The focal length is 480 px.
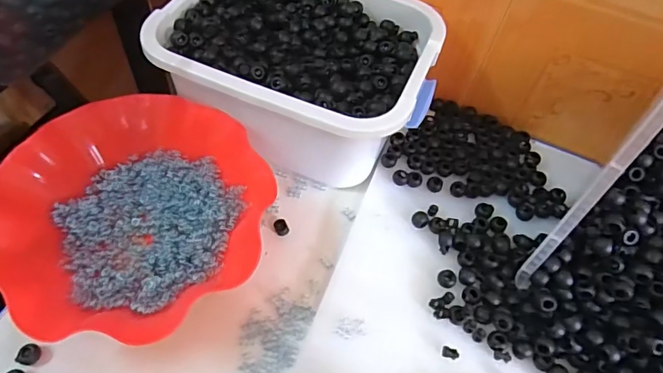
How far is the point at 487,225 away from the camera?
1.497 feet

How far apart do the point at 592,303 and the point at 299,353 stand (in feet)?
0.78

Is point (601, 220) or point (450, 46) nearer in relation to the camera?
point (601, 220)

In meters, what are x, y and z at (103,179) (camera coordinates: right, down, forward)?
(-0.218, -0.007, 0.444)

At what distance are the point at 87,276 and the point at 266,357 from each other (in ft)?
0.54

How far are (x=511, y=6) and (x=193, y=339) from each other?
40.9 cm

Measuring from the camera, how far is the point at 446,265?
0.43 metres

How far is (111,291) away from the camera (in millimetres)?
385

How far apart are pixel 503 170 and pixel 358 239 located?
169mm

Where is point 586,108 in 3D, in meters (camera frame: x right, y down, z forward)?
(0.262, -0.081, 0.504)

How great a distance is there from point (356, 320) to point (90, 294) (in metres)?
0.22

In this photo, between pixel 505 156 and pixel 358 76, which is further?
pixel 505 156

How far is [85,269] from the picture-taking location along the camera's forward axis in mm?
401

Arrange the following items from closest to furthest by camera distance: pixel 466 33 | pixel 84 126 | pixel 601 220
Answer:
pixel 601 220 < pixel 84 126 < pixel 466 33

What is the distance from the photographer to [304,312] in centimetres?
40.8

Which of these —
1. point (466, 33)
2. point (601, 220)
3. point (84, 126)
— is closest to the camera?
point (601, 220)

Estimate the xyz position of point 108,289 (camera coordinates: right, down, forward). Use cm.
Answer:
(-18.3, 8.4, 38.5)

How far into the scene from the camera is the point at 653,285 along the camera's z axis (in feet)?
1.25

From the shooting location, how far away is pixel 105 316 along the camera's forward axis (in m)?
0.35

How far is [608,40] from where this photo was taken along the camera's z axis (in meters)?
0.42

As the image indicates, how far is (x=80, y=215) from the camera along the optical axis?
42.1 centimetres

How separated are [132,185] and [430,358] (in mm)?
306

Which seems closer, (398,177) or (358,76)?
(358,76)
